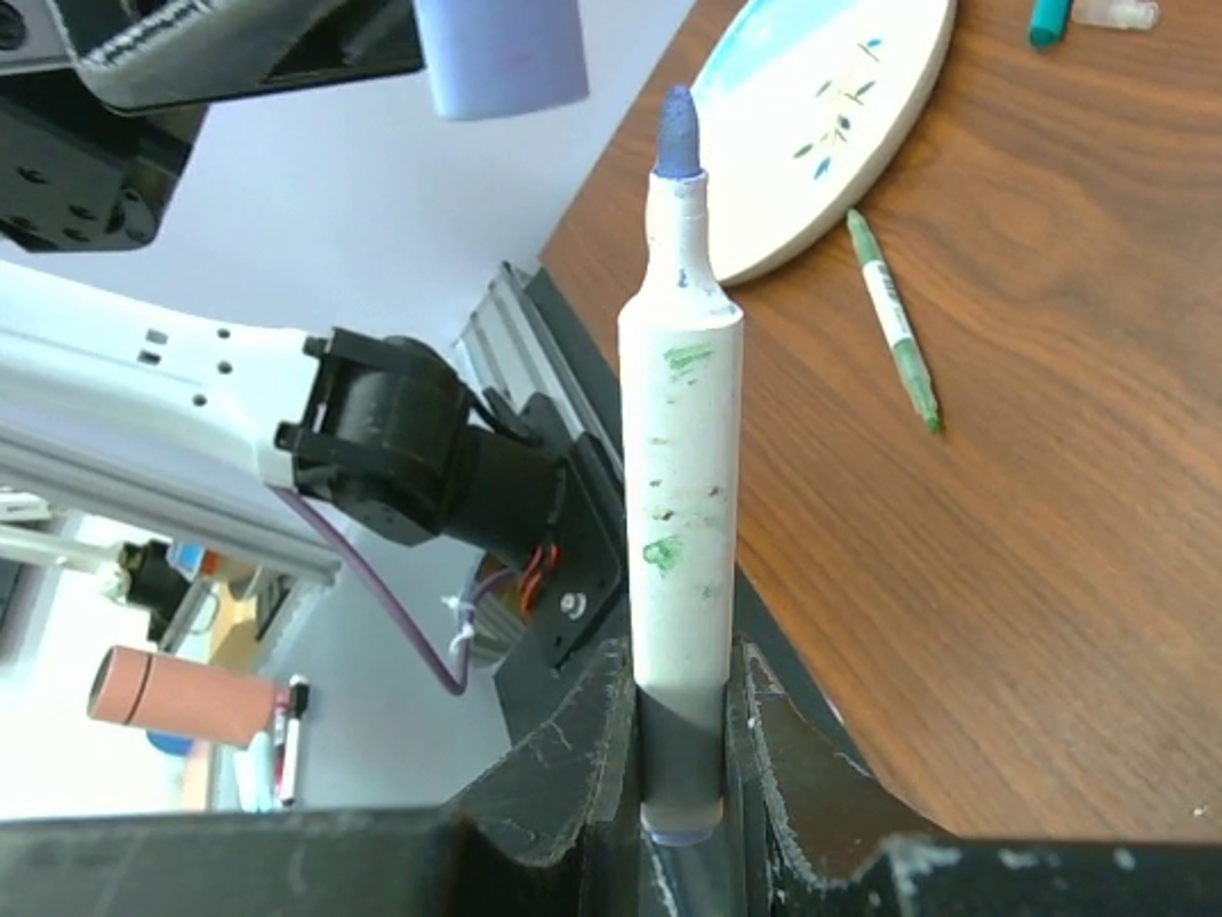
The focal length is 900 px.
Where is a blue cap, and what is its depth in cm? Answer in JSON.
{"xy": [498, 46], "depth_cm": 7.1}
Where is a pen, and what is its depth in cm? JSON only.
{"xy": [680, 448], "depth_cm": 9.8}
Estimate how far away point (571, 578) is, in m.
0.471
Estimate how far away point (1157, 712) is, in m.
0.238
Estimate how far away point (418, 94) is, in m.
0.616
